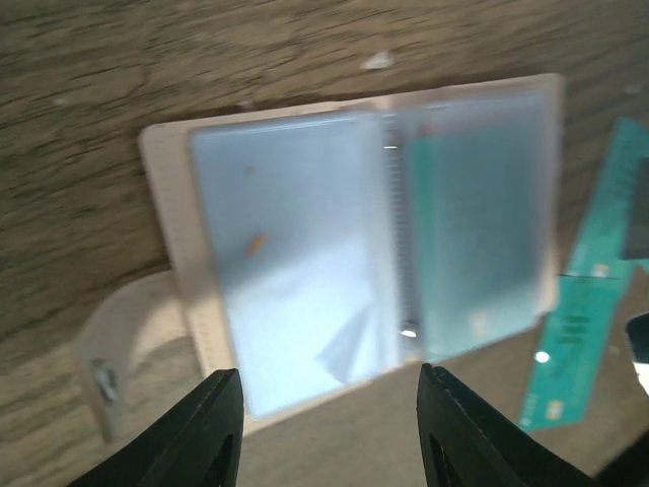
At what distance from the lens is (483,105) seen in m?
0.145

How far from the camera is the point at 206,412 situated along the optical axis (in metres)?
0.069

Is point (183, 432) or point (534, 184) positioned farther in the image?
point (534, 184)

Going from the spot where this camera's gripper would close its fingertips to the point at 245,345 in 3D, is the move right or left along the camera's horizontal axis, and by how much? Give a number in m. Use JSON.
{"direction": "left", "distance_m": 0.027}

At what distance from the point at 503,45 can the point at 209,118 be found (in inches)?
4.59

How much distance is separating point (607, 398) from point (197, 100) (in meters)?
0.276

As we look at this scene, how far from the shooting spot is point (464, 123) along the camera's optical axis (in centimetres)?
14.2

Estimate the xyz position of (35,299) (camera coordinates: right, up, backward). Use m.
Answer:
(-0.080, -0.014, -0.107)

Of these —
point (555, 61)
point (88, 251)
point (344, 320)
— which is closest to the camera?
point (88, 251)

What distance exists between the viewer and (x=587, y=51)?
0.171 meters

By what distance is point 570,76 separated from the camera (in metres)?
0.170

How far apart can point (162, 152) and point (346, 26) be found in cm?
7.0

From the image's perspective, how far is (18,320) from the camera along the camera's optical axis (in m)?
0.106

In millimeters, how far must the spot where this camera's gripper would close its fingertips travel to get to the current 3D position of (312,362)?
45

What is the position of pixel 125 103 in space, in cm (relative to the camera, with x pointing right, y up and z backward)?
(-5.5, 3.9, -10.6)

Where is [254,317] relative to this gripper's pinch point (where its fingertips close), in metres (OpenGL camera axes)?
(-0.024, 0.012, -0.032)

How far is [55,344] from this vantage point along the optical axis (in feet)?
0.365

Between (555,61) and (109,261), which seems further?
(555,61)

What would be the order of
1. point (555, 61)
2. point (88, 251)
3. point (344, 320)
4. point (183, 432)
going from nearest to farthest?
1. point (183, 432)
2. point (88, 251)
3. point (344, 320)
4. point (555, 61)

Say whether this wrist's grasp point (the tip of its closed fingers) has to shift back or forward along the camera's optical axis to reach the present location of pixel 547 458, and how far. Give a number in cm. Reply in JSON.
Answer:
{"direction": "back", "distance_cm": 4.1}

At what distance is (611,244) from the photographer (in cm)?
20.6

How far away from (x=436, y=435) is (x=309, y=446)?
89 millimetres

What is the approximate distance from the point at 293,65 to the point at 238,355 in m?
0.093

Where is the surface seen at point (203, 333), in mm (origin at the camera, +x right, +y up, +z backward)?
(-39, -27, -124)

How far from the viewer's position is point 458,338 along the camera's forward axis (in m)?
0.157

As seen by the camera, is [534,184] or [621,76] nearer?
[534,184]

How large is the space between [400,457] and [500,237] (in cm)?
10.6
